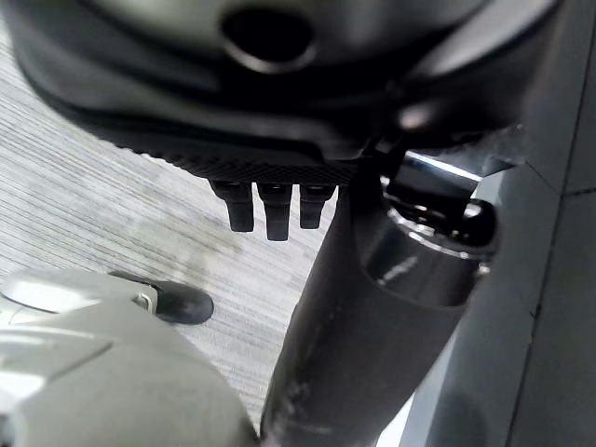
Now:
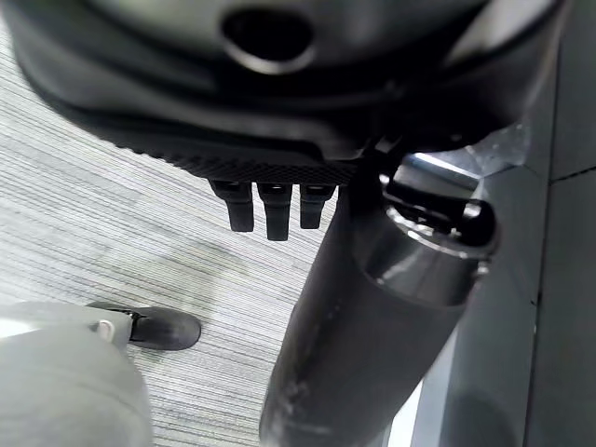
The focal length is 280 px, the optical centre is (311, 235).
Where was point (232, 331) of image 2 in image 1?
[242, 311]
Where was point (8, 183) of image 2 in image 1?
[35, 146]
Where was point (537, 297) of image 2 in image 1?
[536, 309]
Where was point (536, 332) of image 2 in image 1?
[531, 344]
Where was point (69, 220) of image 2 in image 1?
[94, 189]
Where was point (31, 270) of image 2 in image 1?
[54, 235]
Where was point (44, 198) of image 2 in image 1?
[71, 166]
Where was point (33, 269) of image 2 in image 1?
[56, 234]
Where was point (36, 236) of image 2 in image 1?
[61, 201]
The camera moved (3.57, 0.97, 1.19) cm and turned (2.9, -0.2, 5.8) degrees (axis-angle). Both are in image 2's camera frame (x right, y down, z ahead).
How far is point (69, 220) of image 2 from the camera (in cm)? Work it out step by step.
Match in image 1: (94, 189)
Lens distortion: small
Without the rotation = (94, 189) rotated by (-2.9, 0.2, -5.8) degrees = (94, 225)
Parallax in x = 94 - 69 = 25 px
Pixels from centre = 94 - 311 = -217 px
Depth = (focal length * move right - pixels from centre * move ahead) / parallax = (280 * 3.57 - (-217) * 1.19) / 25 = (999.6 - (-258.23)) / 25 = 1257.83 / 25 = 50.3 cm
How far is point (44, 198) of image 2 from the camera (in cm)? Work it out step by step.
Match in image 1: (71, 166)
Lens distortion: small
Without the rotation = (71, 166) rotated by (-2.9, 0.2, -5.8) degrees = (70, 205)
Parallax in x = 70 - 44 = 26 px
Pixels from centre = 70 - 311 = -241 px
Depth = (focal length * move right - pixels from centre * move ahead) / parallax = (280 * 3.57 - (-241) * 1.19) / 26 = (999.6 - (-286.79)) / 26 = 1286.39 / 26 = 49.5 cm
